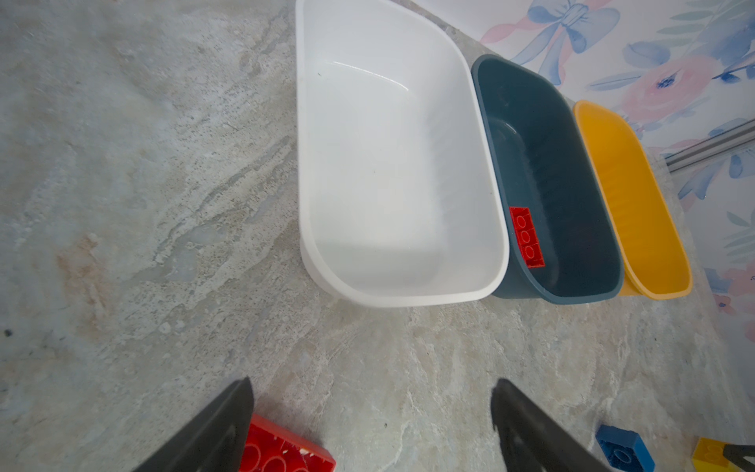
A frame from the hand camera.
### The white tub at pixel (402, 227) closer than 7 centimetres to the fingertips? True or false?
false

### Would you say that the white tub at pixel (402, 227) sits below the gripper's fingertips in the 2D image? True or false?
False.

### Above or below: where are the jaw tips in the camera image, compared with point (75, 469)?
In the camera image, the jaw tips are above point (75, 469).

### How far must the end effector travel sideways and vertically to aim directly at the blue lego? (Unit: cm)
Move 25.2 centimetres right and 20.0 centimetres down.

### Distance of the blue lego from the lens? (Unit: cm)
Depth: 26.4 centimetres.

